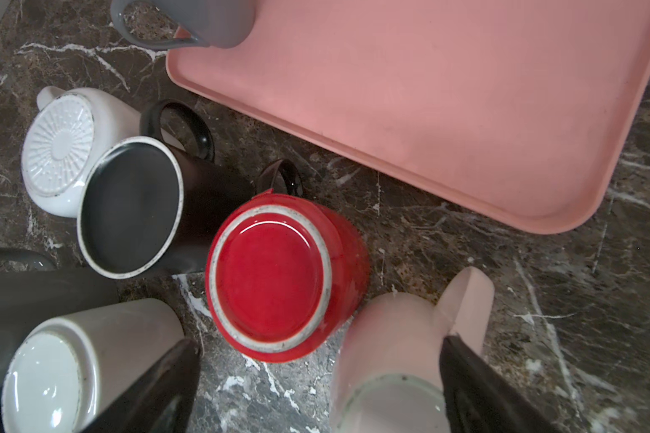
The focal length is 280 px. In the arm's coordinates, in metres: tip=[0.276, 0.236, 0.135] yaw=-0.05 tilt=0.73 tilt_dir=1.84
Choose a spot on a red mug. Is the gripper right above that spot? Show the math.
Red mug: pixel (289, 256)
Going straight down, the gripper lands at: (346, 322)
Offset right in the image ≈ -0.028 m
Offset up in the image ≈ 0.031 m
Image right, in the arm's axes = (cos(yaw), sin(yaw)) = (cos(-0.05), sin(-0.05)) = (0.999, -0.050)
Image up, in the arm's axes = (-sin(yaw), cos(yaw)) = (0.050, 0.999)
Move = offset right · image right + offset up · image up = -0.028 · (0.999, -0.050) + 0.031 · (0.050, 0.999) = (-0.026, 0.032) m
Target = tip + move = (0.276, 0.236) + (-0.026, 0.032) = (0.250, 0.268) m
Length of the move = √((-0.026)² + 0.032²) = 0.041 m
Lined up (within 0.02 m)? 0.041 ≥ 0.02, so no
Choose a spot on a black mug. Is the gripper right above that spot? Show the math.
Black mug: pixel (160, 197)
Going straight down, the gripper lands at: (346, 322)
Offset right in the image ≈ -0.103 m
Offset up in the image ≈ 0.061 m
Image right, in the arm's axes = (cos(yaw), sin(yaw)) = (cos(-0.05), sin(-0.05)) = (0.999, -0.050)
Image up, in the arm's axes = (-sin(yaw), cos(yaw)) = (0.050, 0.999)
Move = offset right · image right + offset up · image up = -0.103 · (0.999, -0.050) + 0.061 · (0.050, 0.999) = (-0.100, 0.066) m
Target = tip + move = (0.276, 0.236) + (-0.100, 0.066) = (0.176, 0.302) m
Length of the move = √((-0.100)² + 0.066²) = 0.120 m
Lined up (within 0.02 m)? 0.120 ≥ 0.02, so no
